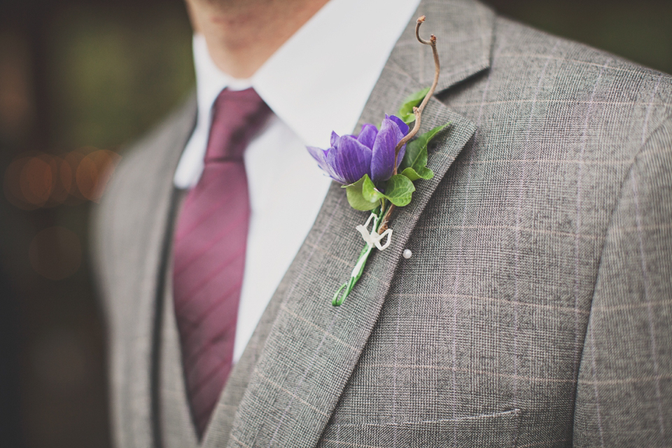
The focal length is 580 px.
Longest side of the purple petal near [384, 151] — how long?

3.2 cm

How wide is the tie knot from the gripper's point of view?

3.3 cm

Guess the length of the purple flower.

4.8 cm

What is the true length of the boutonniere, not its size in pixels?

15.8 cm

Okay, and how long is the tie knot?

5.6 cm

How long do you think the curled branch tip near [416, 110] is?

11.3 cm

